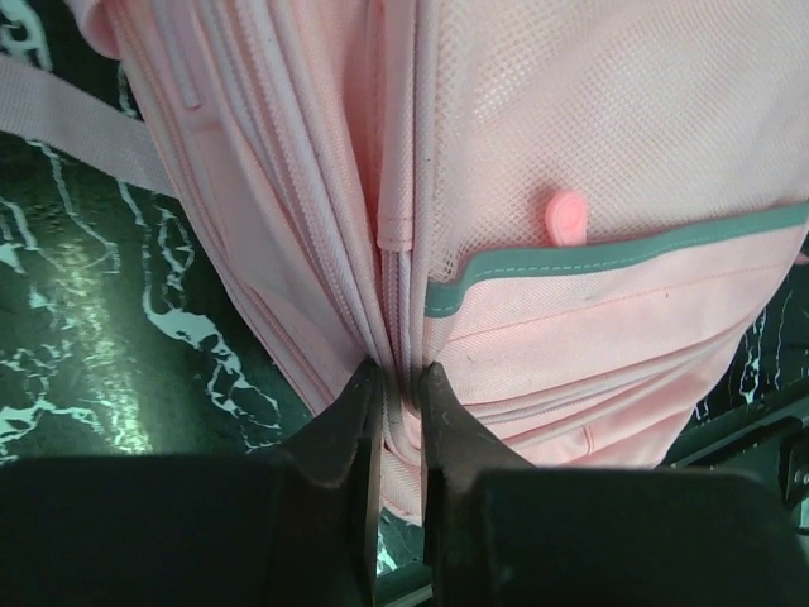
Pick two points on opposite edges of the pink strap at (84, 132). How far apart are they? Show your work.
Actual span ≈ 2.4 cm
Edge pixels: (74, 157), (98, 100)
Apparent span = √((98 − 74)² + (157 − 100)²) = 62 px
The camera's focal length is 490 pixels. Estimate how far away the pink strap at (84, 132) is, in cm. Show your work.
Depth = focal length × actual span / apparent span = 490 × 2.4 / 62 = 19.0 cm
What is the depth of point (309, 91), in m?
0.114
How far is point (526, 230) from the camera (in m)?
0.148
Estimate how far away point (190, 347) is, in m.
0.222
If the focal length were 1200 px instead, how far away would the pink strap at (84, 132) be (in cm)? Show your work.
Depth = focal length × actual span / apparent span = 1200 × 2.4 / 62 = 46.5 cm
